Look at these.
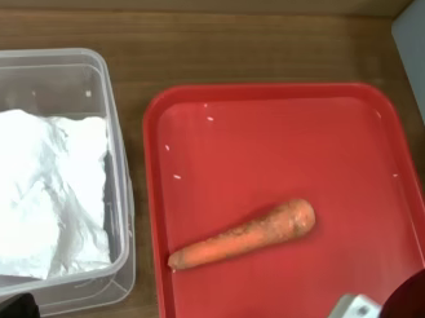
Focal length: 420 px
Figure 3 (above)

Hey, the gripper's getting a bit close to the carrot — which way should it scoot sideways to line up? right
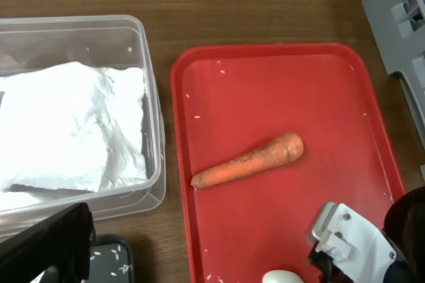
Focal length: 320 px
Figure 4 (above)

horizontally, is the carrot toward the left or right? right
